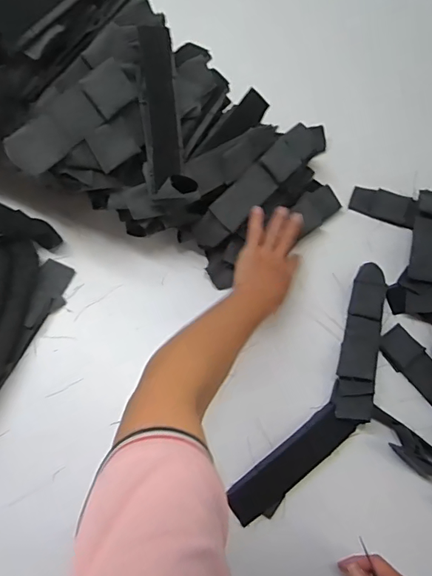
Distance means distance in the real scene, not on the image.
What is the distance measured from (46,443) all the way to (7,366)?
0.369 feet

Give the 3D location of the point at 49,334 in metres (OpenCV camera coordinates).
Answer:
(-0.228, 0.063, 0.616)

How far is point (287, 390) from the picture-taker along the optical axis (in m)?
0.62

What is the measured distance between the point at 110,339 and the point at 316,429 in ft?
0.98

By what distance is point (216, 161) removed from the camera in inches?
23.20

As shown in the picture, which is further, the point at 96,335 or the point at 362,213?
the point at 362,213

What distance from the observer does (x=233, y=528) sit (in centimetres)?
54.5

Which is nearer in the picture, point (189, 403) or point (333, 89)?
point (189, 403)

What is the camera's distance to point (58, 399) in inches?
23.63

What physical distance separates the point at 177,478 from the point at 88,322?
1.368 feet

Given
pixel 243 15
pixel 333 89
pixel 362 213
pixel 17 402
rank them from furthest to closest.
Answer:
1. pixel 243 15
2. pixel 333 89
3. pixel 362 213
4. pixel 17 402

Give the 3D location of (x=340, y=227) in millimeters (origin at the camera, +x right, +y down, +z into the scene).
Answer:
(191, -92, 691)

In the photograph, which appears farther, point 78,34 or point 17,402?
point 17,402

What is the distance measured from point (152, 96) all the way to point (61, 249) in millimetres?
263

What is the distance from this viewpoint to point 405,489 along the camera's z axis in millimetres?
578

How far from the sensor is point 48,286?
24.98 inches

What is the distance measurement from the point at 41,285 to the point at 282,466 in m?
0.40

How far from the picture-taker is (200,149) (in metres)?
0.59

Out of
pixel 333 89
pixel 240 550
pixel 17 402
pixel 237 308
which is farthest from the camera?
pixel 333 89

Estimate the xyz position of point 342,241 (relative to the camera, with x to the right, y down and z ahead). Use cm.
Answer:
(19.0, -7.0, 68.1)

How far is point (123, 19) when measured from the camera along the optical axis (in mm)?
507

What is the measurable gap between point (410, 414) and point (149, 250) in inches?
16.88

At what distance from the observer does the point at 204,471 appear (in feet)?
0.88
